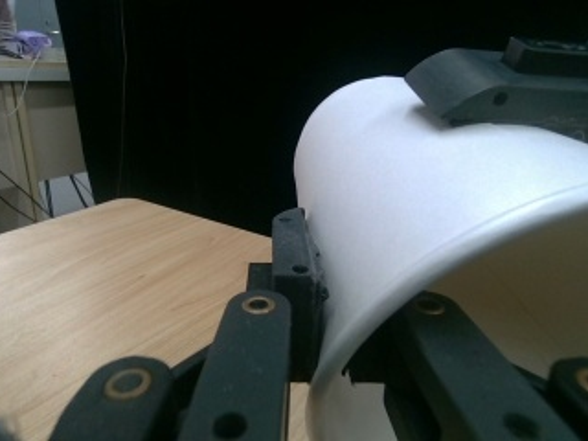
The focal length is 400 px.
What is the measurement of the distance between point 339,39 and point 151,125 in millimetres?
683

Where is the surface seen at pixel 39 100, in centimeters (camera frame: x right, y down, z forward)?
(-87.9, -41.6, 132.8)

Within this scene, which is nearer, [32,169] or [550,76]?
[550,76]

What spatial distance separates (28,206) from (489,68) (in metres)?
1.66

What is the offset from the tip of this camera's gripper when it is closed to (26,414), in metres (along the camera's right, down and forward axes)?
(-0.148, 0.096, 0.091)

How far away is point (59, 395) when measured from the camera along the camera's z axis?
8.59 inches

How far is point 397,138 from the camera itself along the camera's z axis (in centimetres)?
8.7

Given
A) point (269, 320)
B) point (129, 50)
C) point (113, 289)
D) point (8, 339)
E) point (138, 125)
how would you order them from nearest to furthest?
point (269, 320) → point (8, 339) → point (113, 289) → point (129, 50) → point (138, 125)

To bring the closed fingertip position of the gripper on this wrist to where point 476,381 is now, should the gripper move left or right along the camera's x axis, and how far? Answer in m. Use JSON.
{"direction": "right", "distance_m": 0.021}

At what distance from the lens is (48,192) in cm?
151.8

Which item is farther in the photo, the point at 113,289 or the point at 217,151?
the point at 217,151

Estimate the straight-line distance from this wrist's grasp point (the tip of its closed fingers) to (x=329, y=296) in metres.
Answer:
0.04

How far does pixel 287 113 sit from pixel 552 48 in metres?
0.96

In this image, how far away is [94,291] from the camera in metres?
0.32

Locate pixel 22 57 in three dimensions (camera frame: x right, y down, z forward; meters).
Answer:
(-0.946, -0.567, 1.338)

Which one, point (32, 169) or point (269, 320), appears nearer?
point (269, 320)

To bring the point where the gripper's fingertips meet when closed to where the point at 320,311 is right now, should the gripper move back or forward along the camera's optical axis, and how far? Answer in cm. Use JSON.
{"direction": "back", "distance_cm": 3.3}

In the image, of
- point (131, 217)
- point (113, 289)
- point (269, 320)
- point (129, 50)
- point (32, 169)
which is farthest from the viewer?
point (32, 169)

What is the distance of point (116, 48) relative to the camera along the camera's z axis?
1.18m

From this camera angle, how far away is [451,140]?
0.246ft

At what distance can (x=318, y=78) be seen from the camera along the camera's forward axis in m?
0.94

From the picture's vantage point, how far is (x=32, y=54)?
1433 millimetres

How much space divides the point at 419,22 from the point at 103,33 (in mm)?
919

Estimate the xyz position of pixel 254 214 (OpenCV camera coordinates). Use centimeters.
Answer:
(-11.7, -1.9, 116.4)

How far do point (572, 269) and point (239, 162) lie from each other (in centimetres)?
105.4

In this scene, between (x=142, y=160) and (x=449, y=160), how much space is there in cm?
135.3

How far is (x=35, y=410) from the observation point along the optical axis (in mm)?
207
